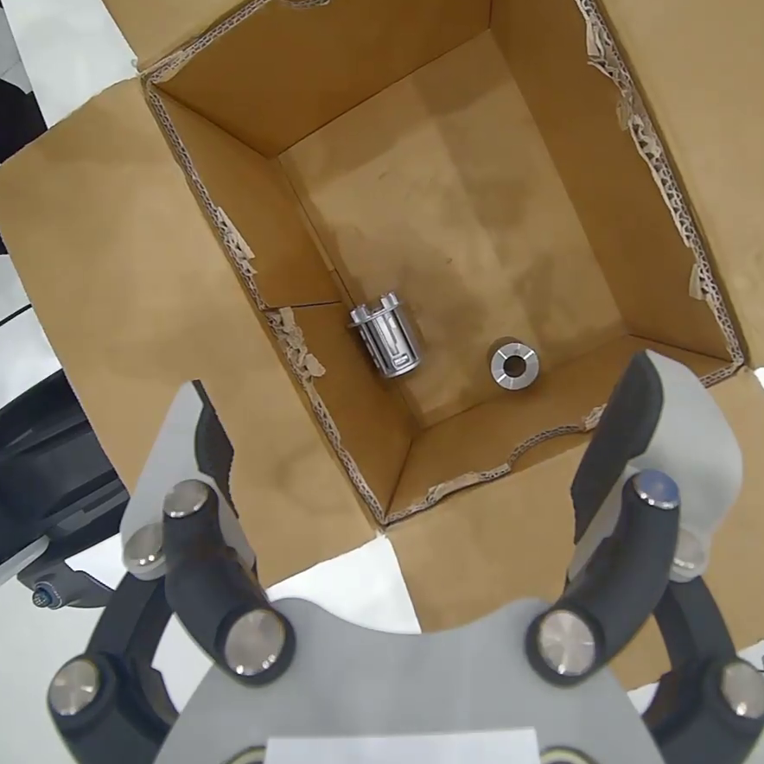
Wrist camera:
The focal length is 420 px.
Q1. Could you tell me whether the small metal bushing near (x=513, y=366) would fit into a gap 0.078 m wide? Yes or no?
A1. yes

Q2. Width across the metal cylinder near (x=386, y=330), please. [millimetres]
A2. 40

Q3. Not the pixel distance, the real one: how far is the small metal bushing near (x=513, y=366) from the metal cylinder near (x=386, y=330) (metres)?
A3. 0.108

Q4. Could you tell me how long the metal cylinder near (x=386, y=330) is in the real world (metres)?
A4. 0.059

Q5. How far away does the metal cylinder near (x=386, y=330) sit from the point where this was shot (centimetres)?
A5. 34.7

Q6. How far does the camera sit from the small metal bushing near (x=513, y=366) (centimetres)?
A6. 34.4

